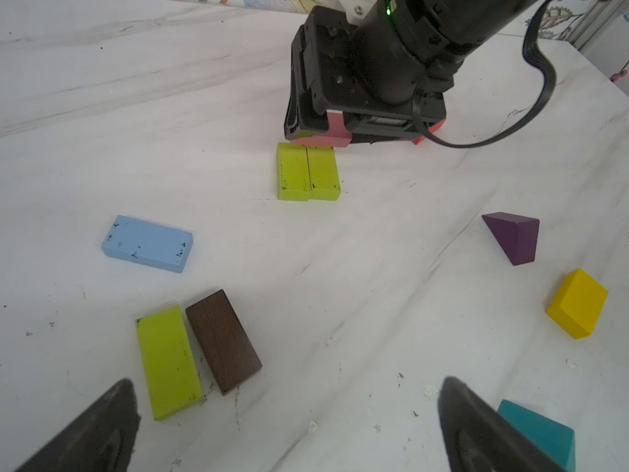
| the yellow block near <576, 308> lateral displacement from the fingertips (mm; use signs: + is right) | 260 |
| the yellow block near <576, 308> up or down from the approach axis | down |
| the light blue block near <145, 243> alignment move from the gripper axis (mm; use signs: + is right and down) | (-109, 34) |
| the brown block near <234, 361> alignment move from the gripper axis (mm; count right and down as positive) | (-35, 84) |
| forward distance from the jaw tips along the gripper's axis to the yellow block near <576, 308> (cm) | 15.0 |
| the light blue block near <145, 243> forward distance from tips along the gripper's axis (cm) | 14.7 |
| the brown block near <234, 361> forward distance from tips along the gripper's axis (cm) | 8.5 |
